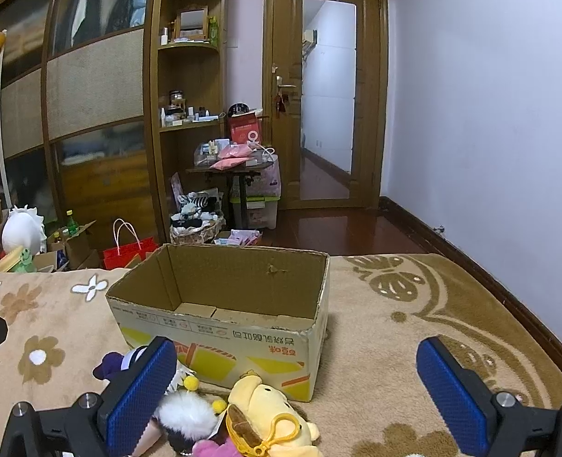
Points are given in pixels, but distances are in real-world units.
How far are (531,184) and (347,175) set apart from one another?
1.466 meters

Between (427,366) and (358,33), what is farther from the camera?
(358,33)

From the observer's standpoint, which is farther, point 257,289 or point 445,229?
point 445,229

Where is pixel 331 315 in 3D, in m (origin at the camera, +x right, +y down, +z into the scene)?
(0.074, 0.126, 0.399)

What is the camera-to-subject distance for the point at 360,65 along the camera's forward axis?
1.791 meters

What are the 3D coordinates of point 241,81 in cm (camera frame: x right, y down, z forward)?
(-27.7, -100.6, 175.5)

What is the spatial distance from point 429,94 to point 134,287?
71.22 inches

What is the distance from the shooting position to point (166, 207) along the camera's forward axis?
1.421 meters

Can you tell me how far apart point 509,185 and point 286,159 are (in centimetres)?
146.4

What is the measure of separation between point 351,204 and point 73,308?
2.073 meters

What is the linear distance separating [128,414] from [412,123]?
80.62 inches

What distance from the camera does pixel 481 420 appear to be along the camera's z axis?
4.7 centimetres

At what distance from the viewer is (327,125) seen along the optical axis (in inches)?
79.36

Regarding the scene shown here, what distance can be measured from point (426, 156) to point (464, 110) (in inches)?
18.00

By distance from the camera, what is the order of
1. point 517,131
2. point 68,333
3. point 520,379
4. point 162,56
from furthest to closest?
point 162,56 > point 517,131 > point 68,333 > point 520,379

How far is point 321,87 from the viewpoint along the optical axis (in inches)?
74.63

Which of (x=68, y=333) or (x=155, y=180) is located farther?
(x=155, y=180)

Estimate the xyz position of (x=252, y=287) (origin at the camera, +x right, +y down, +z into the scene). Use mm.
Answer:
(-41, 82, 393)

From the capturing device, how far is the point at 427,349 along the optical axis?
3.39 inches

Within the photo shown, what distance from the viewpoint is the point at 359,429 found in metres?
0.227

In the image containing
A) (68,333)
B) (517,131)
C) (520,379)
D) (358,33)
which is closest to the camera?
(520,379)

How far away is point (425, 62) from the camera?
1415mm

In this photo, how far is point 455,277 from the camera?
0.498 meters
